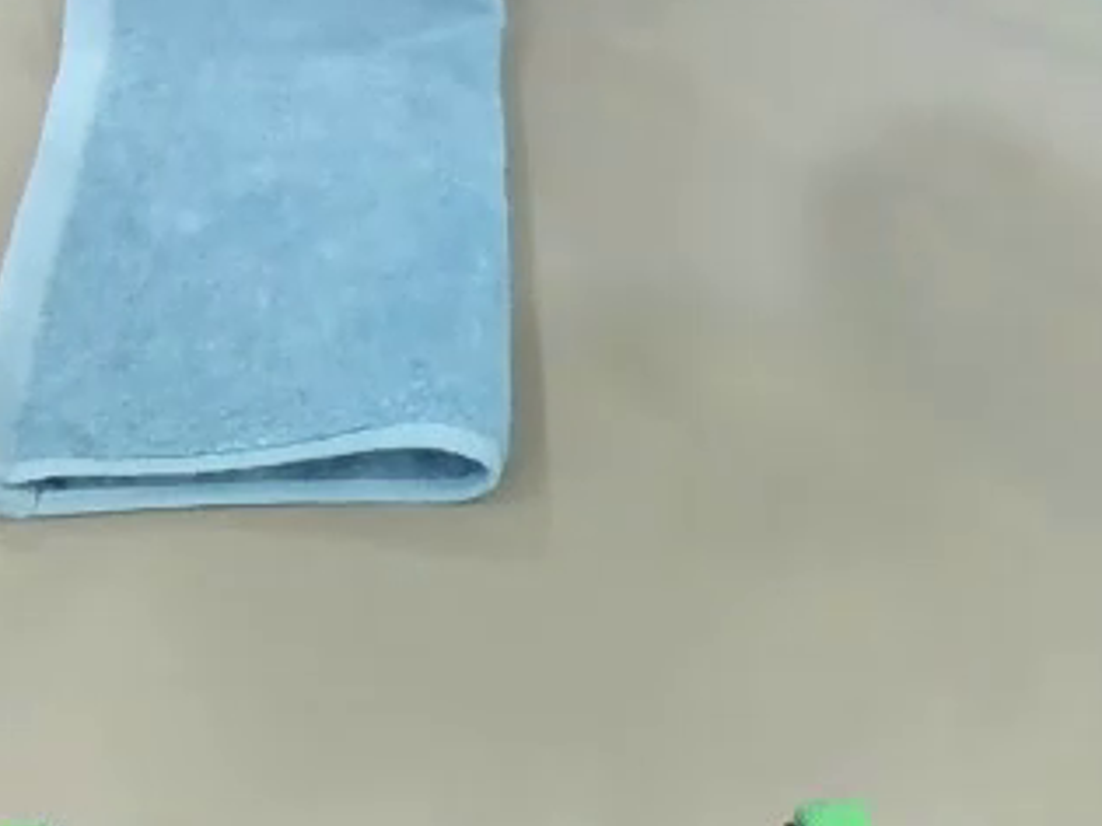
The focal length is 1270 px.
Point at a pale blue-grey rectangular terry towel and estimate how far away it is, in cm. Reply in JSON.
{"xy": [246, 309], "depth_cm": 42.3}
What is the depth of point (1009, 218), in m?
0.454
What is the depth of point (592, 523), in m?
0.379
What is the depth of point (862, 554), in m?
0.373
